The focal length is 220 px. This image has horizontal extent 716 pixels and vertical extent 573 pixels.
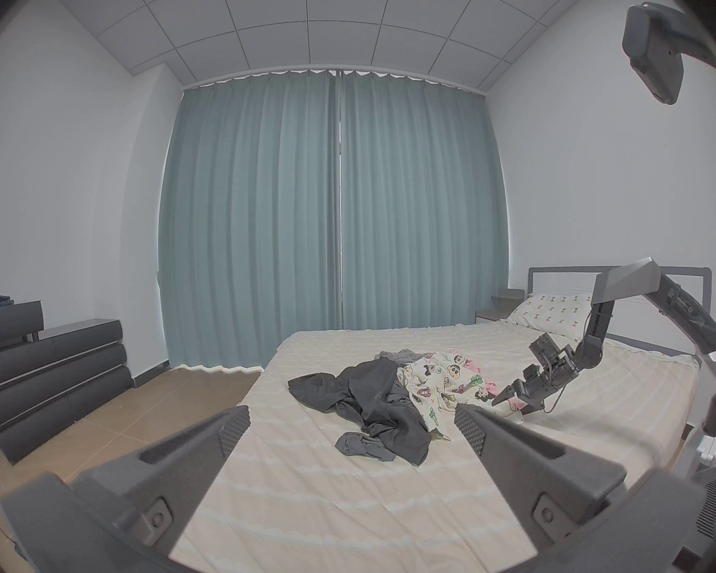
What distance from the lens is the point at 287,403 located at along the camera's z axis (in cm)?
56.2

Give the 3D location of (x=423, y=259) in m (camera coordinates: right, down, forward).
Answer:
(0.548, -0.233, 1.817)

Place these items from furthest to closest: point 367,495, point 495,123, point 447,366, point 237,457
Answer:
point 495,123 > point 447,366 > point 237,457 > point 367,495

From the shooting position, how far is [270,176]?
1.644 metres

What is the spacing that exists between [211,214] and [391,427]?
1.994 m

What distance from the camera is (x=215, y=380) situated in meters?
1.494

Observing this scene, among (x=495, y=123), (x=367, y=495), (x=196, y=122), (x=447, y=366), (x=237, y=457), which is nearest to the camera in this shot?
(x=367, y=495)

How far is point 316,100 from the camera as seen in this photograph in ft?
5.438

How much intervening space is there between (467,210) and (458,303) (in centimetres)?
85.3

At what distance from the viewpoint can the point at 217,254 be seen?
5.334 ft

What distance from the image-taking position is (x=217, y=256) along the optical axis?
1625 mm

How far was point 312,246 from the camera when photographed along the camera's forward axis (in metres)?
1.705

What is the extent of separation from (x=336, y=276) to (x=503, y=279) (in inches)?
64.84

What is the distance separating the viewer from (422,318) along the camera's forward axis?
1.828 m

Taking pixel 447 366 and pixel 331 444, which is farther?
pixel 447 366

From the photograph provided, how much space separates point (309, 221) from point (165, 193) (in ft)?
4.717

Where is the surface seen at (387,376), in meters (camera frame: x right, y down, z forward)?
(0.078, 0.234, 0.546)

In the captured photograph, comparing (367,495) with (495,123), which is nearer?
(367,495)

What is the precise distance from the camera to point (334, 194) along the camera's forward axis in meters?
1.712

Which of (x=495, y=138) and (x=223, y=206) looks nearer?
(x=223, y=206)

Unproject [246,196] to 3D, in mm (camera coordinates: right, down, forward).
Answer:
(-913, -754, 1630)

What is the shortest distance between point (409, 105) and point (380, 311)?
1995 millimetres

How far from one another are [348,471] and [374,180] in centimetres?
188.7
